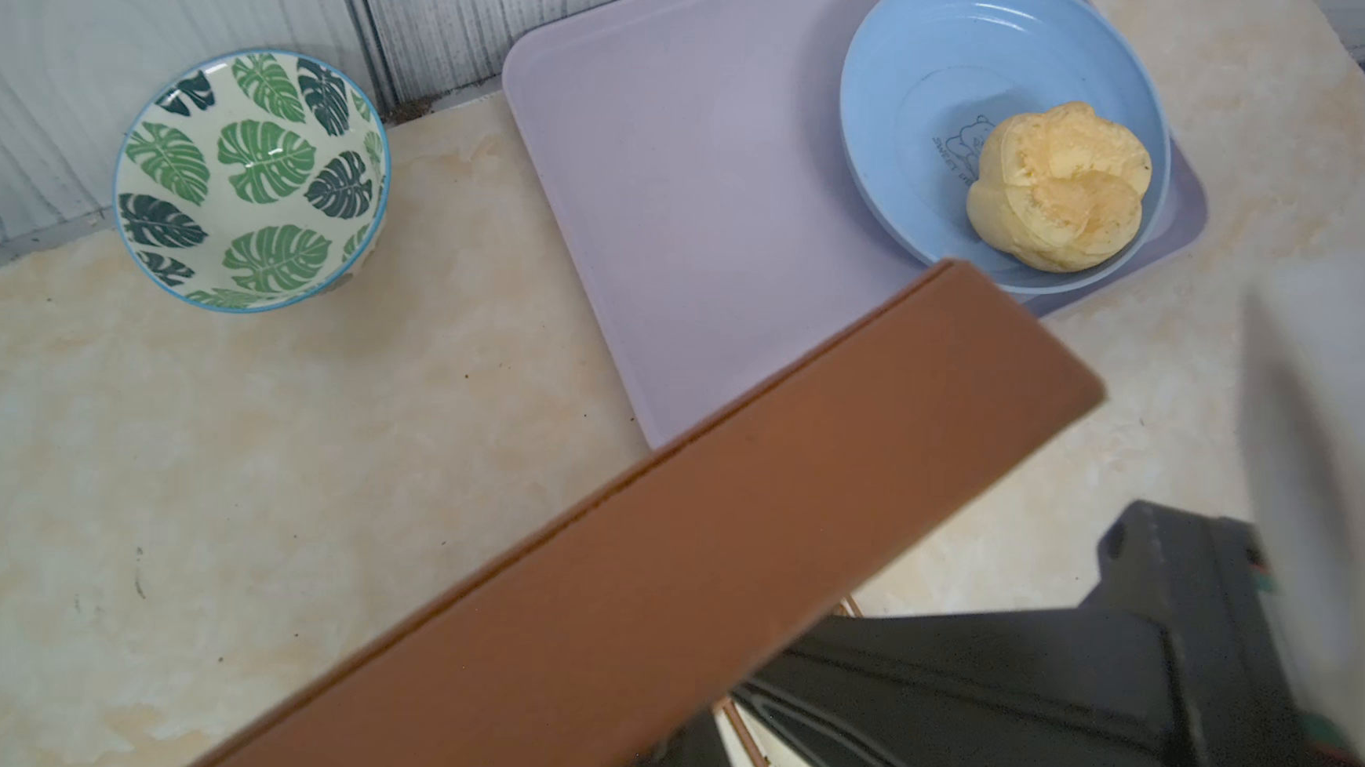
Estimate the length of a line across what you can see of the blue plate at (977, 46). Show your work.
Physical size ≈ 19.5 cm
Opposite edges: (844, 69), (1166, 187)
Size in pixels = √((1166 - 844)² + (187 - 69)²) = 343 px
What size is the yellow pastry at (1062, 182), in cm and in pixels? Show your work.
Physical size ≈ 9.1 cm
Opposite edges: (1034, 266), (1089, 105)
Size in pixels = √((1089 - 1034)² + (266 - 105)²) = 170 px
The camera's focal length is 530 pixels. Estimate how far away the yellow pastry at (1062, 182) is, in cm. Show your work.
Depth = focal length × physical size / size in pixels = 530 × 9.1 / 170 = 28.4 cm
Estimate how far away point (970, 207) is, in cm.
30.5
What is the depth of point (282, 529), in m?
0.264
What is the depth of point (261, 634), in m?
0.254
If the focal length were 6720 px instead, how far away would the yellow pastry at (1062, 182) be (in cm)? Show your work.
Depth = focal length × physical size / size in pixels = 6720 × 9.1 / 170 = 359.7 cm
